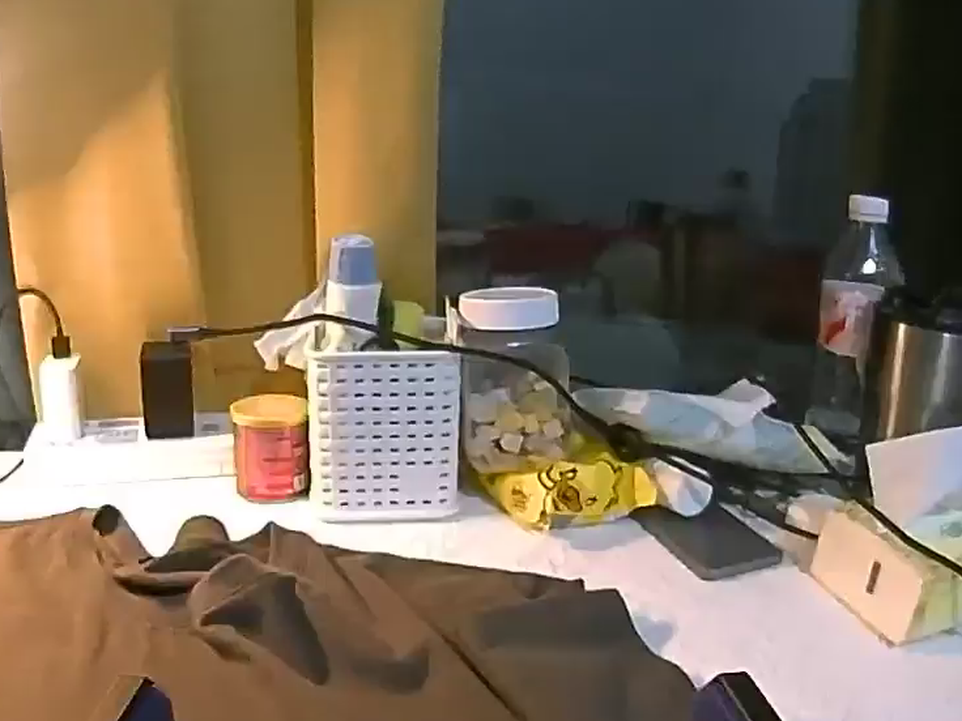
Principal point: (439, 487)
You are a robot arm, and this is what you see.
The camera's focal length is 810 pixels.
Prompt: Identify the phone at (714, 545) and give its position relative to the camera as x, y, z in millimetres, using the axes x right, y down, z forward.
Response: 175, 51, 476

